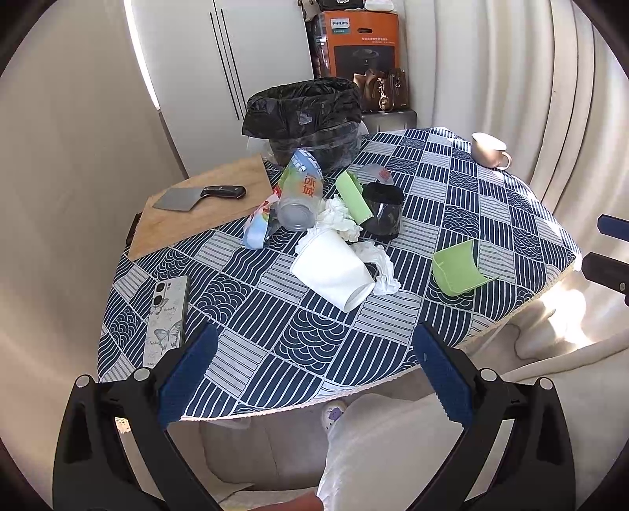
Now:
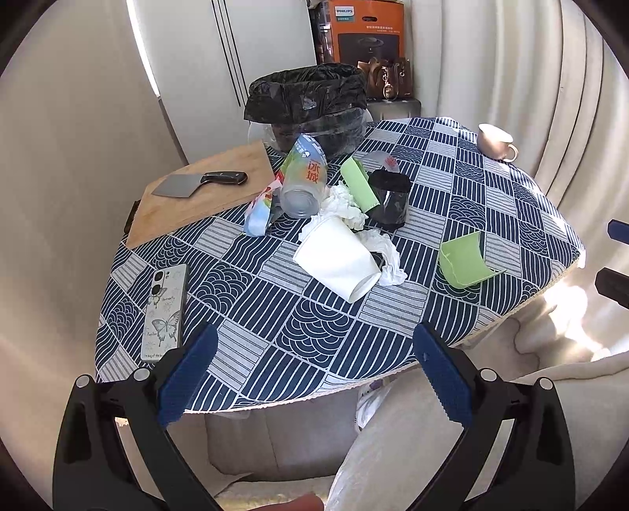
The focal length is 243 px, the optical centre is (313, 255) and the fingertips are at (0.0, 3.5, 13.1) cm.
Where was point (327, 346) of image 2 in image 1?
[323, 354]
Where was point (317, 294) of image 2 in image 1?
[313, 305]
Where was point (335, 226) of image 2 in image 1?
[330, 238]
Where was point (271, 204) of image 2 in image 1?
[268, 217]
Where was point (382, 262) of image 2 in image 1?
[376, 272]
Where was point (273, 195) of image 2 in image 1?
[270, 209]
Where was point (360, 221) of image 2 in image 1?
[355, 233]
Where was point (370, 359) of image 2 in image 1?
[365, 365]
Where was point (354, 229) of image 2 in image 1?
[349, 241]
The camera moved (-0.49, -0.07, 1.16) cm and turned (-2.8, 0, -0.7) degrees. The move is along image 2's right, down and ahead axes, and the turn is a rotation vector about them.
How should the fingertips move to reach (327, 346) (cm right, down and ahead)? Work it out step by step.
Same point in image 1: (323, 354)
Lens distortion: small
With the camera's turn undone = (323, 354) rotated by (2.8, 0, 0.7) degrees = (322, 341)
Shift in x = 322 − 327 = -5 px, too small to triangulate
Estimated depth ≈ 26.1 cm
Right of the camera ≈ 1.5 cm
Down from the camera ≈ 10.3 cm
From the fingertips = (right, down, depth) − fingertips = (1.5, 10.3, 26.1) − (0.0, 3.5, 13.1) = (1.5, 6.8, 13.0) cm
Is that point where the fingertips would close? no
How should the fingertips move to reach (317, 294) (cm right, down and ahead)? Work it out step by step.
Same point in image 1: (313, 305)
Lens distortion: small
With the camera's turn undone = (313, 305) rotated by (2.8, 0, 0.7) degrees = (312, 293)
Shift in x = 312 − 317 = -5 px, too small to triangulate
Estimated depth ≈ 30.4 cm
Right of the camera = (x − centre x) × depth ÷ focal length = (317 − 313) × 30.4 ÷ 243 = 0.5 cm
Down from the camera = (y − centre y) × depth ÷ focal length = (294 − 255) × 30.4 ÷ 243 = 4.9 cm
From the fingertips = (right, down, depth) − fingertips = (0.5, 4.9, 30.4) − (0.0, 3.5, 13.1) = (0.5, 1.4, 17.3) cm
Is that point where the fingertips would close? no
